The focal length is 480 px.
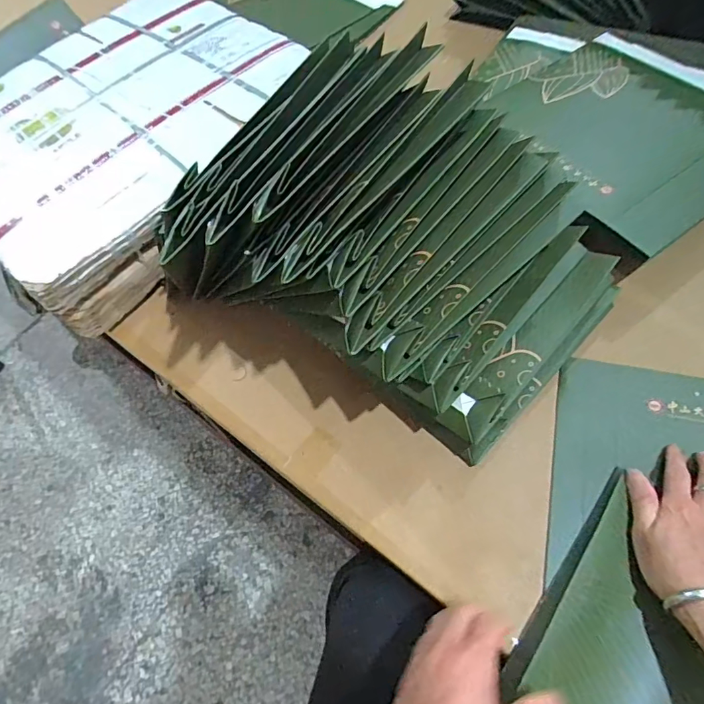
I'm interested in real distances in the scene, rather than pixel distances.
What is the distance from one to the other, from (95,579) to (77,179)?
100.5 cm

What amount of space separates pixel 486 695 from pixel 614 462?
0.273m

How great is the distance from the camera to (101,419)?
1.381 m

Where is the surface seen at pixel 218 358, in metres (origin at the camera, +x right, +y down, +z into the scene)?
(-0.166, 0.008, 0.597)

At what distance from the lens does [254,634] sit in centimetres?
107.8

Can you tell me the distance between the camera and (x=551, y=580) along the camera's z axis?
1.396ft

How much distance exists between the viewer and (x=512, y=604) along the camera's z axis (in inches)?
16.69

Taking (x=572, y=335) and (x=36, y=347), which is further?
(x=36, y=347)

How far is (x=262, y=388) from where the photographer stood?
0.571 m

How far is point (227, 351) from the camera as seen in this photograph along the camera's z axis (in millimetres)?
600

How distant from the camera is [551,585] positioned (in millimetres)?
424

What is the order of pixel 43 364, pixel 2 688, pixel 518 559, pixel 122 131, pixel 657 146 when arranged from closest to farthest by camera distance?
1. pixel 518 559
2. pixel 657 146
3. pixel 122 131
4. pixel 2 688
5. pixel 43 364

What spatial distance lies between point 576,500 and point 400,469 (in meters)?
0.174

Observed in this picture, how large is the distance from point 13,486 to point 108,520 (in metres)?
0.310

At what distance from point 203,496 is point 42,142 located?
0.893m

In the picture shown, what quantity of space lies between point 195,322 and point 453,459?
36.3 centimetres

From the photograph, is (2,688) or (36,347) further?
(36,347)

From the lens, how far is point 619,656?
39.6 cm

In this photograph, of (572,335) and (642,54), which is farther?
(642,54)

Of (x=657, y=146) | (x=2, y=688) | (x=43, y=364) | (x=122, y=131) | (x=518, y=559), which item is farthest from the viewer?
(x=43, y=364)

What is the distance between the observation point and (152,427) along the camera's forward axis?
134.7cm

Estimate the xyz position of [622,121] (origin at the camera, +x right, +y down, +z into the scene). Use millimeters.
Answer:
(341, -290, 605)

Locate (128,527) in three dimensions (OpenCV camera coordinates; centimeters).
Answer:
(-57.1, 44.8, 122.8)
